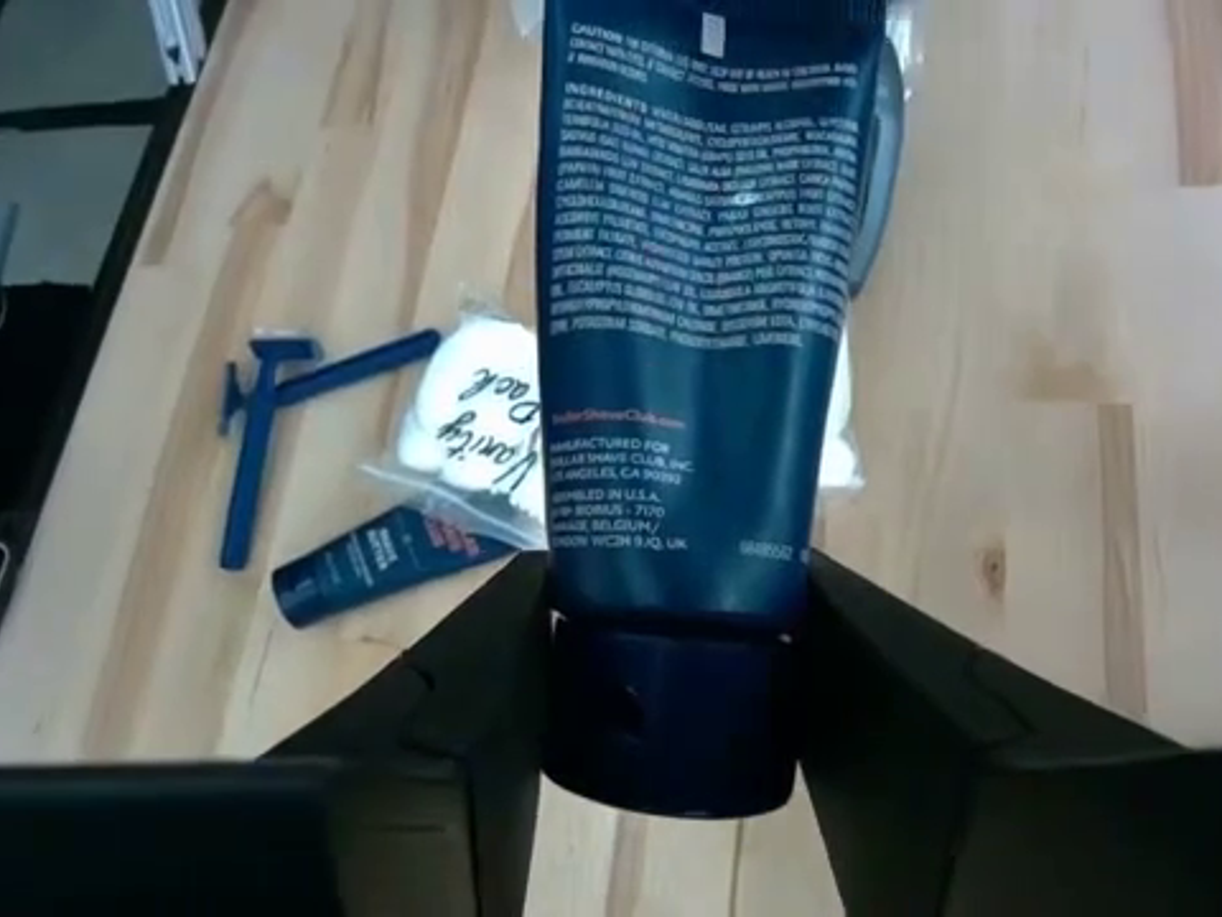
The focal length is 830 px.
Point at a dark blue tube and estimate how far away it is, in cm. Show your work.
Pixel: (408, 548)
Edge pixels: (376, 517), (401, 589)
Size in the image = √((401 − 376)² + (589 − 517)²) = 76 px
True size ≈ 3.2 cm
Depth = focal length × true size ÷ size in the image = 830 × 3.2 ÷ 76 = 34.9 cm
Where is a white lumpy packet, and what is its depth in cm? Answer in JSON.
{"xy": [459, 467], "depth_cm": 34.2}
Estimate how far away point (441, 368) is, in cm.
35.4
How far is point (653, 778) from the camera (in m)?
0.082
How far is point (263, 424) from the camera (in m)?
0.393
